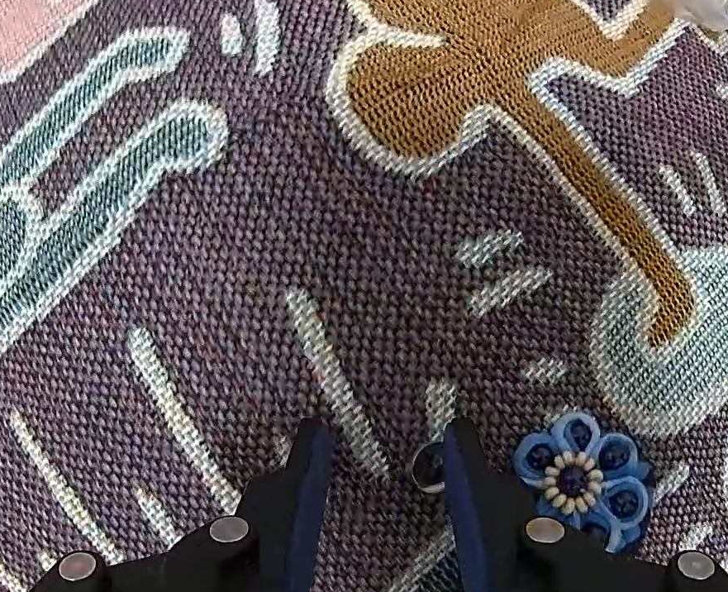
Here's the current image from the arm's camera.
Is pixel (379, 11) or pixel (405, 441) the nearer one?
pixel (405, 441)
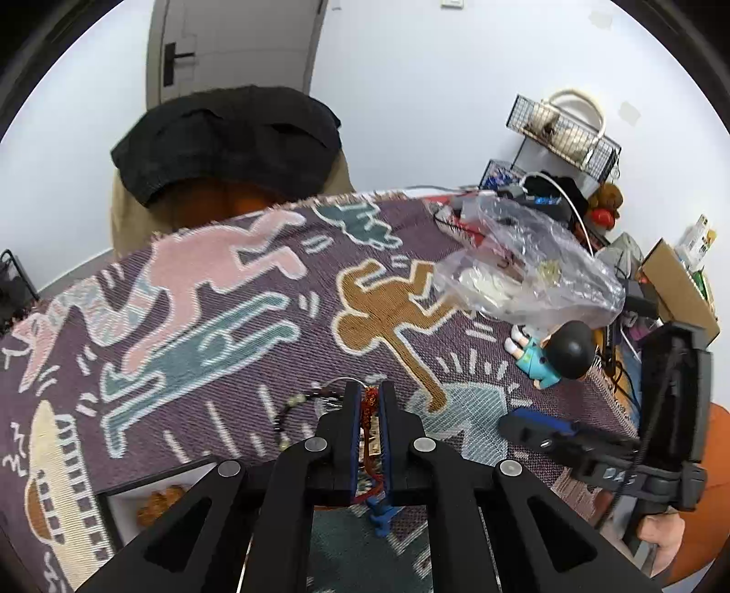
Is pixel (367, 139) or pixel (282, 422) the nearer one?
pixel (282, 422)
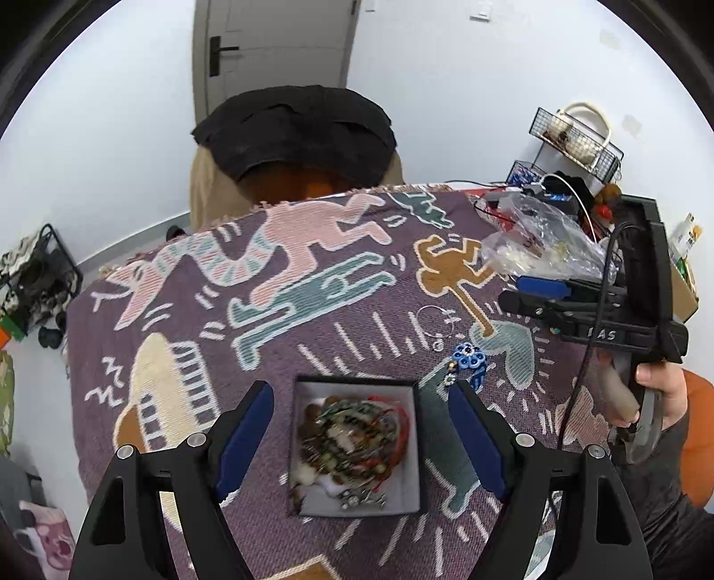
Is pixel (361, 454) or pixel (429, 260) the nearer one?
pixel (361, 454)
